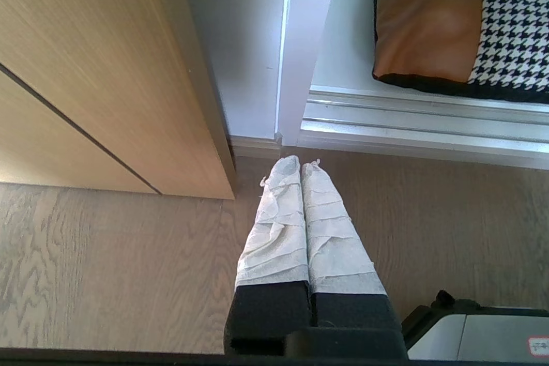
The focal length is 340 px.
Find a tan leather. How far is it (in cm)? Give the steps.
Location: (428, 23)
Endpoints: (377, 32), (479, 38)
Apparent size = √((479 - 377)² + (38 - 32)²) = 102 px
Physical size ≈ 18.0 cm
Distance from the camera = focal length × physical size / apparent size = 340 × 18.0 / 102 = 60.0 cm
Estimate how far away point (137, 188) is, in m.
0.671
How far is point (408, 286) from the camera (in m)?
0.688
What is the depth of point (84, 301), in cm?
67.1
